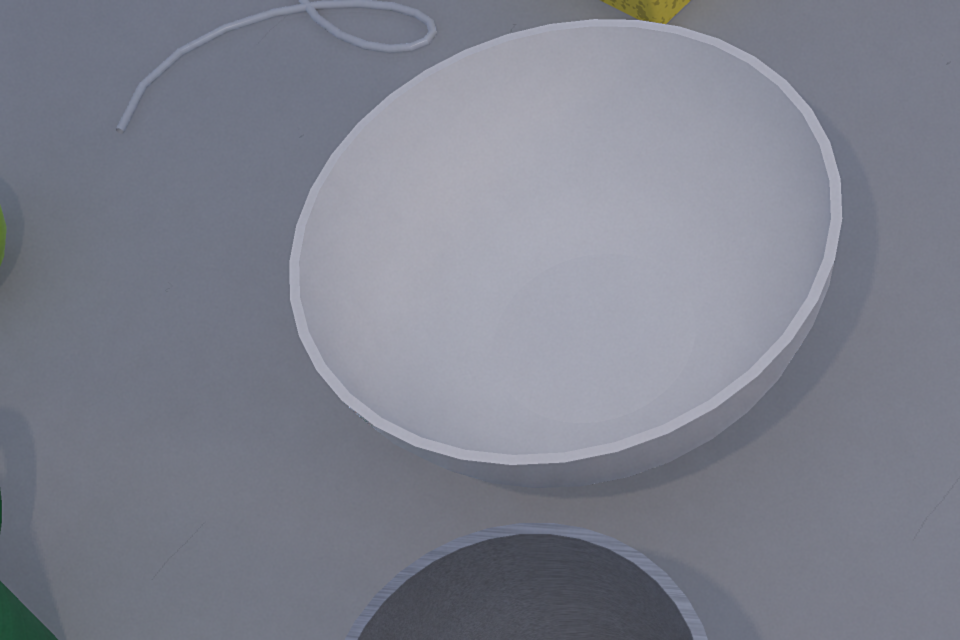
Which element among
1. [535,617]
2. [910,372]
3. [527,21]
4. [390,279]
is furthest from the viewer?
[527,21]

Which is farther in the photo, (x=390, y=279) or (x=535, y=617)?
(x=390, y=279)

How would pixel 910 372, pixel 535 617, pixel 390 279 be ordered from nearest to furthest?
1. pixel 535 617
2. pixel 910 372
3. pixel 390 279

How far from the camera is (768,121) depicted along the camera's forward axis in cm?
51.0

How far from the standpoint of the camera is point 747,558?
0.480m

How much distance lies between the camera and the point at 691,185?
21.27 inches

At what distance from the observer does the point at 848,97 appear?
568mm

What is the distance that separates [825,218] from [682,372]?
68 mm

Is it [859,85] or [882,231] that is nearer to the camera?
[882,231]

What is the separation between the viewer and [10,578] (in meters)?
0.536

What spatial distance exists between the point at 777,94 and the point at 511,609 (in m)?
0.170

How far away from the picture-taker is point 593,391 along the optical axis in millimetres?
520

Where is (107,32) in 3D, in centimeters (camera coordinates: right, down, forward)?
(-14.6, -11.3, 67.7)

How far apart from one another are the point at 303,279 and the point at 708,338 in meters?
0.123

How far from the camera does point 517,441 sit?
0.512 metres

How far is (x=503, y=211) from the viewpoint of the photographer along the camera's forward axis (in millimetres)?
556

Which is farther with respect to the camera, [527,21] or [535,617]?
[527,21]

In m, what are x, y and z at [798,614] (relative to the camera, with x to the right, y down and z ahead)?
(0.086, 0.080, 0.467)

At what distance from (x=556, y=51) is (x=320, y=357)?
0.426 feet

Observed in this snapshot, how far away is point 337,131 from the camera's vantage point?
2.019 ft

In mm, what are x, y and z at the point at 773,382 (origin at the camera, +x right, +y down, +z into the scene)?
(79, 17, 463)

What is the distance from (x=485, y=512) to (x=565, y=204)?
0.108m

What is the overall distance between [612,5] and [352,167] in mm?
139
